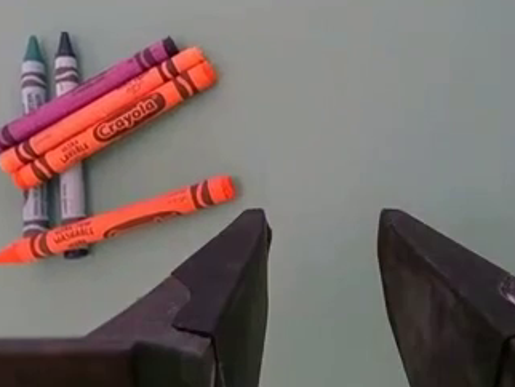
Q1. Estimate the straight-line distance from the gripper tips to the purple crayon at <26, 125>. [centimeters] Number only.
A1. 13

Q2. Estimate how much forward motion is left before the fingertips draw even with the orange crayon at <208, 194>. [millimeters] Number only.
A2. 63

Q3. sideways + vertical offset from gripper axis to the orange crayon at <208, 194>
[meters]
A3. left 0.03, then down 0.02

